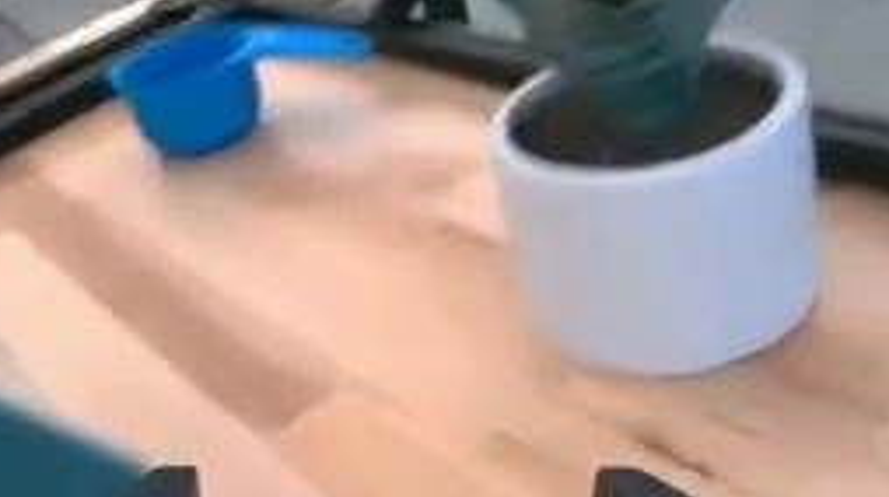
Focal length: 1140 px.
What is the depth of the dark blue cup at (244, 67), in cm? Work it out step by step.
Real span ≈ 11.4 cm
Edge pixels: (137, 121), (322, 28)
Span in the image = sqrt((322 - 137)^2 + (121 - 28)^2) = 207 px
Depth = focal length * real span / span in the image = 1140 * 11.4 / 207 = 62.8 cm
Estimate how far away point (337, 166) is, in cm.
56.5
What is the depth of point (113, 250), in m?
0.563
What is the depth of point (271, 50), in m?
0.629
